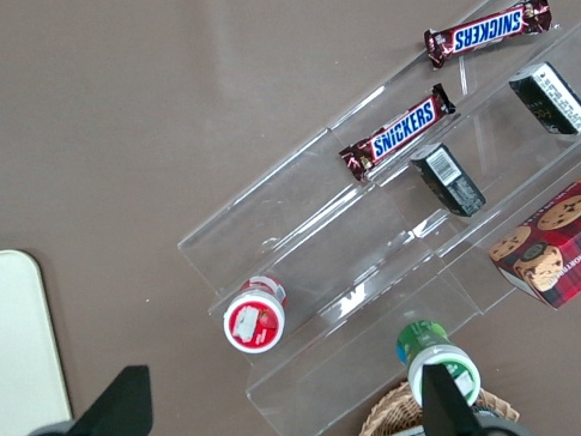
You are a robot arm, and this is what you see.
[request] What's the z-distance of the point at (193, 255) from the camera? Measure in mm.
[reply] approx. 584 millimeters
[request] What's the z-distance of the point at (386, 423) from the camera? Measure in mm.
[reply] approx. 588 millimeters
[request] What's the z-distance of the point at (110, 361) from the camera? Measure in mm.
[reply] approx. 614 millimeters
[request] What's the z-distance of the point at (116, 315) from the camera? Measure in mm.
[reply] approx. 599 millimeters
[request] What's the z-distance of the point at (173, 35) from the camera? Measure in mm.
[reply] approx. 558 millimeters
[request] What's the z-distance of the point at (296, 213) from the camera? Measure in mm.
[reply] approx. 571 millimeters
